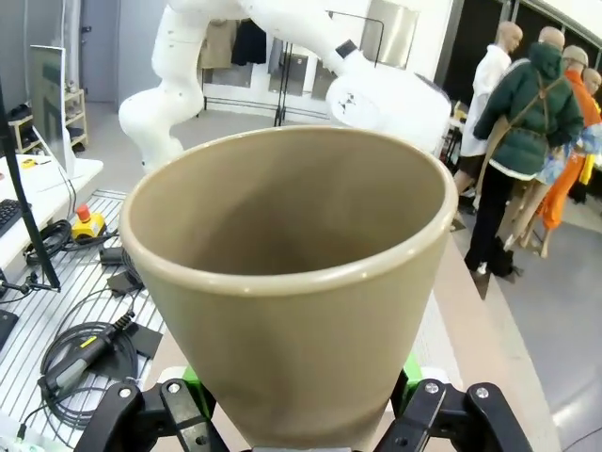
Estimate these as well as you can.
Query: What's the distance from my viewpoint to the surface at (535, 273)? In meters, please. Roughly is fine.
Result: 2.2
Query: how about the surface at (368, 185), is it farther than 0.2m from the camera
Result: no
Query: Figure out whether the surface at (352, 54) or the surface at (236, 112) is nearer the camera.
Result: surface at (352, 54)
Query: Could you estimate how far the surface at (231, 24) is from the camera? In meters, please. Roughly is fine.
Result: 3.2
